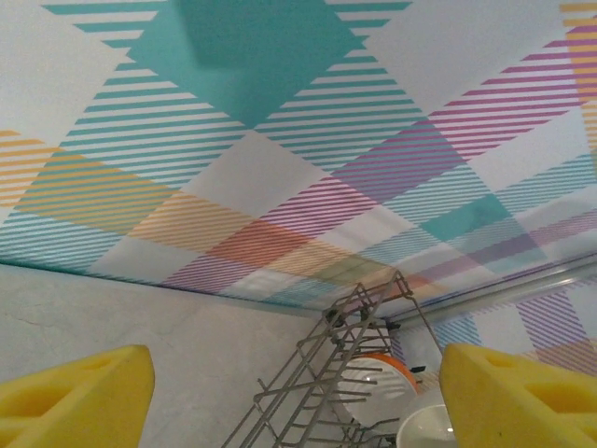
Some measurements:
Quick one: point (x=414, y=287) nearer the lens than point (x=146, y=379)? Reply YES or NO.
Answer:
NO
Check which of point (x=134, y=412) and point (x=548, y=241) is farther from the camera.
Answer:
point (x=548, y=241)
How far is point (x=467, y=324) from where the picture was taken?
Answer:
77.9 centimetres
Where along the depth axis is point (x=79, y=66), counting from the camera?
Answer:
18.4 centimetres
